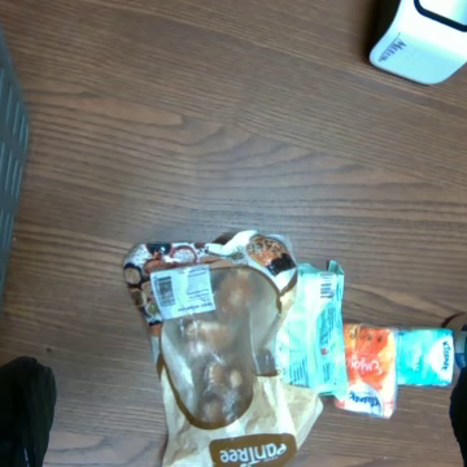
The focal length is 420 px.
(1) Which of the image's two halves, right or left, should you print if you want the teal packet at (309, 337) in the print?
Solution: right
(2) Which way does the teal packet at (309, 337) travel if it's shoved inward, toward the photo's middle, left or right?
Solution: left
